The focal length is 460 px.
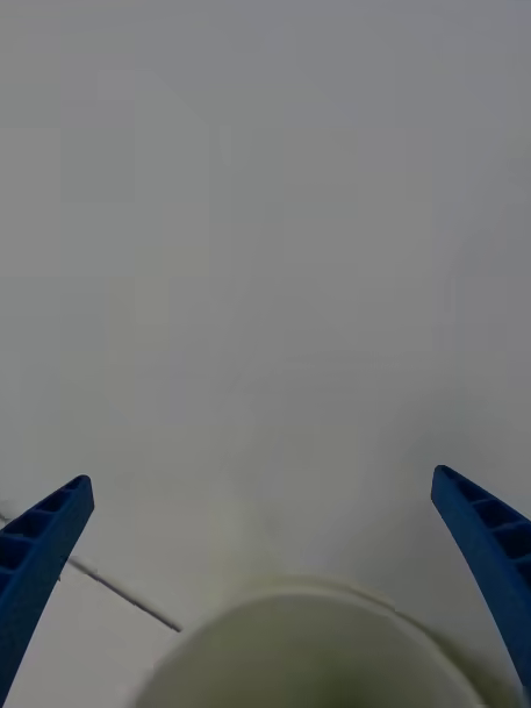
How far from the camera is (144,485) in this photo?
36.2 centimetres

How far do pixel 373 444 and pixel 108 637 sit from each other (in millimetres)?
455

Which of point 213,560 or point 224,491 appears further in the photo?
point 213,560

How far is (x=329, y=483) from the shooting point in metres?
0.25

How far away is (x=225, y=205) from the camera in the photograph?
0.21 m

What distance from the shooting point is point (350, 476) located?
0.797 ft

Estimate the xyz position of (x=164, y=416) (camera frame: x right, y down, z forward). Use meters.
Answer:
(-0.068, 0.042, 0.307)

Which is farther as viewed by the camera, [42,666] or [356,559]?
[42,666]

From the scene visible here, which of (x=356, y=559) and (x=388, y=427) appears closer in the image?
(x=388, y=427)

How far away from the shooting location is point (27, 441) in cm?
45.0

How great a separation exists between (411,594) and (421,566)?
2.6 cm

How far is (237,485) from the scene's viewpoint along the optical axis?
29.7 cm

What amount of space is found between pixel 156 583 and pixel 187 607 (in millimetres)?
41

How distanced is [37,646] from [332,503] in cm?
45.9

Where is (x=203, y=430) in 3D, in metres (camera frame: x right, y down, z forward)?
(-0.039, 0.049, 0.292)

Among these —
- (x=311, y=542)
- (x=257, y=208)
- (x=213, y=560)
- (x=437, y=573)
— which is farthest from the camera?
(x=213, y=560)

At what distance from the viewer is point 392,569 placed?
0.843 feet

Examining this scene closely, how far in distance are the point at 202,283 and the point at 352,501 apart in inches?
5.63

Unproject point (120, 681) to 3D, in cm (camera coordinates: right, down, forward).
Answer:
(-15.1, 34.2, 46.8)

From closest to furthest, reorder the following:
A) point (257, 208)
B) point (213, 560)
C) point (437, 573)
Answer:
1. point (257, 208)
2. point (437, 573)
3. point (213, 560)

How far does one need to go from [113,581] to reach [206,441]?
362mm

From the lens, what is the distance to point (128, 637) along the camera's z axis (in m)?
0.50

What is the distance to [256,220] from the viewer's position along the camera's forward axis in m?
0.21
